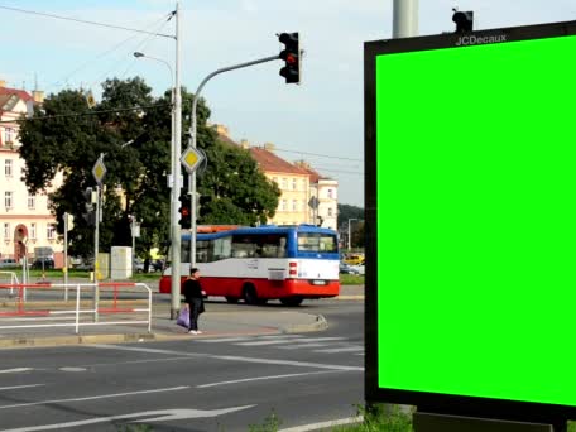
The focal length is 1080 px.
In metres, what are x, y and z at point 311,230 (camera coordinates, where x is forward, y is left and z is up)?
(38.32, -0.83, -0.51)

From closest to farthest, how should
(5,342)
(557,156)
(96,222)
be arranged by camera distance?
1. (557,156)
2. (5,342)
3. (96,222)

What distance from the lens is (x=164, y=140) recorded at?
6968 centimetres

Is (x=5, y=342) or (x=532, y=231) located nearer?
(x=532, y=231)

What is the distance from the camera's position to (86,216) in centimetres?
2919

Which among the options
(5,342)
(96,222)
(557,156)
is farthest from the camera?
(96,222)

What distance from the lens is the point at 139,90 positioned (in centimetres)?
6976

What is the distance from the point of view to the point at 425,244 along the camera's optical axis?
16.4 feet

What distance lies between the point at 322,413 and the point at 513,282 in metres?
7.37

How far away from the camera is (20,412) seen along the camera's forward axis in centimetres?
1156

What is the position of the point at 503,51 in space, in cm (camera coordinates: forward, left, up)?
(471, -93, 71)

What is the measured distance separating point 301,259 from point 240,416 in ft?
85.7

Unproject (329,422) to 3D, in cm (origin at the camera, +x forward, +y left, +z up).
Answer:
(1019, -39, -194)

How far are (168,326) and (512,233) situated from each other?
74.0ft

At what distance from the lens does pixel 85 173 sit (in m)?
69.0

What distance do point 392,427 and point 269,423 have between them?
5.52 ft

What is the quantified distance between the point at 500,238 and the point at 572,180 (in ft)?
1.35

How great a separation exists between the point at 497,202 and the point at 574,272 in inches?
18.3

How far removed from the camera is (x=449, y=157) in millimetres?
4929

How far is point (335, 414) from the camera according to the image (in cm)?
1170

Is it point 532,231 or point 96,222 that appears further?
point 96,222

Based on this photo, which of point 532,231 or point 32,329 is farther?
point 32,329

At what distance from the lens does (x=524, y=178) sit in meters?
4.74
